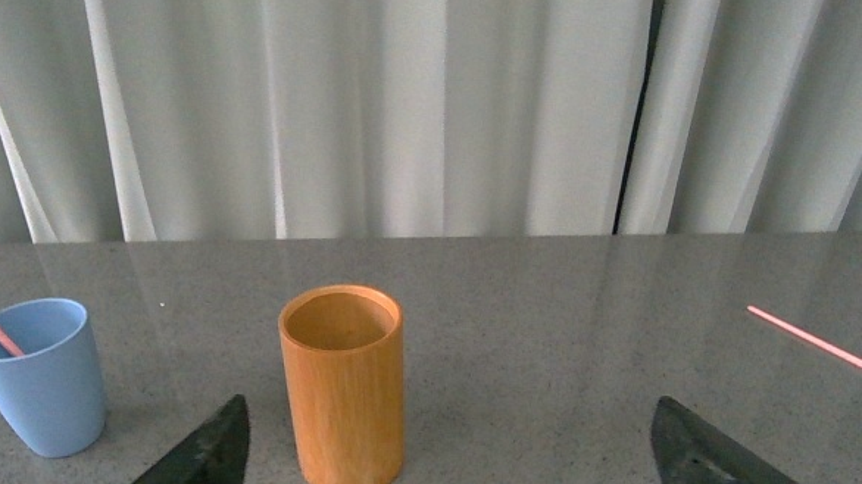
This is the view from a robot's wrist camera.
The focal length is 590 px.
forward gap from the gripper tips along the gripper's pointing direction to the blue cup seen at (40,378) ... 22.9 cm.
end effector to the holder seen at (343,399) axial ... 19.9 cm.
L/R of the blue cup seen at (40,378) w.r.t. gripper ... Left.
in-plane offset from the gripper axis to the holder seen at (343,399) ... 3.9 cm left, 17.3 cm down.
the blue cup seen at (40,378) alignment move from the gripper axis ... 24.5 cm left, 18.3 cm down.
